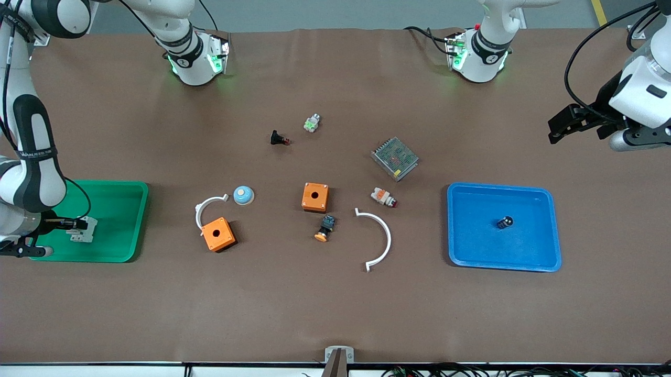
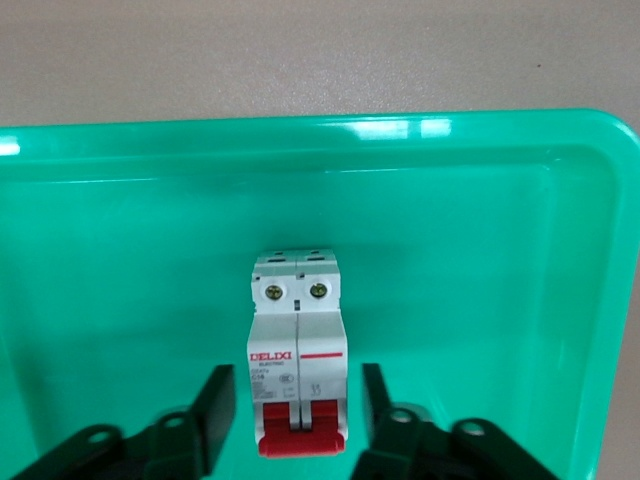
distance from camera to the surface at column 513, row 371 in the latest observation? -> 21.6 centimeters, roughly.
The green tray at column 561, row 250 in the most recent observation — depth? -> Approximately 19.0 centimeters.
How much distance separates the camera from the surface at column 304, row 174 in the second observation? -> The camera is 18.3 centimeters from the surface at column 304, row 174 in the second observation.
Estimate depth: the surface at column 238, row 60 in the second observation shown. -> 16.9 centimeters.
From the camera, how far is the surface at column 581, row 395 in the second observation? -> Its depth is about 19.0 centimeters.
